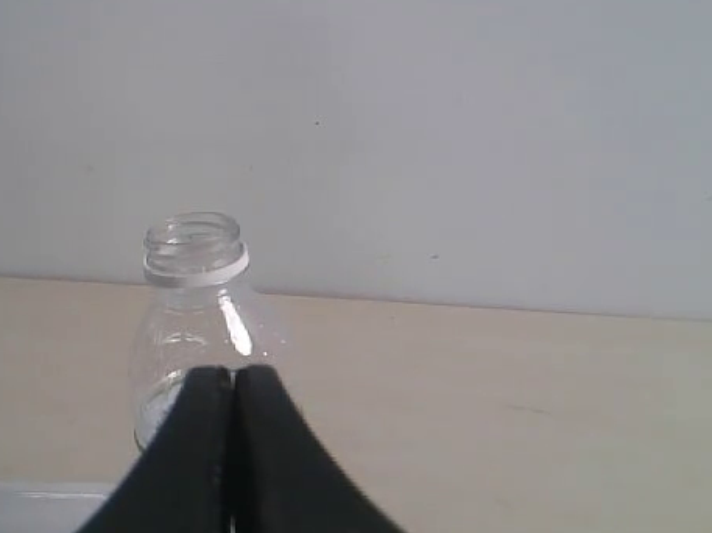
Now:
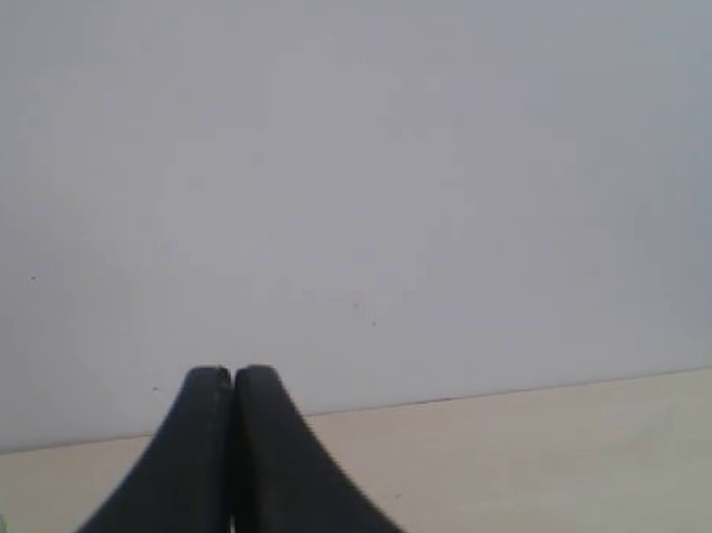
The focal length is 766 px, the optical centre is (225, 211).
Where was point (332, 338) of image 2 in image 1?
[669, 231]
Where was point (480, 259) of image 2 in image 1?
out of view
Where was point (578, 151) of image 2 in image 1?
out of view
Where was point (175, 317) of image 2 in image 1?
[472, 182]
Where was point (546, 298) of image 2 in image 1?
out of view
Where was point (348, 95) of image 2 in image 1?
out of view
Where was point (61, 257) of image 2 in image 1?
[351, 103]
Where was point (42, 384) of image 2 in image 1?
[316, 232]
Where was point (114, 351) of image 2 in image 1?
[396, 210]
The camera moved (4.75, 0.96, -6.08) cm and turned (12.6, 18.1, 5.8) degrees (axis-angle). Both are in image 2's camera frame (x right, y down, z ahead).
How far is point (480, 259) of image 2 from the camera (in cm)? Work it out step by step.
Same point in image 1: out of view, so can't triangulate
Depth ≈ 68.7 cm
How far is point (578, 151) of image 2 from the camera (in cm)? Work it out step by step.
Same point in image 1: out of view, so can't triangulate
Depth ≈ 65.8 cm
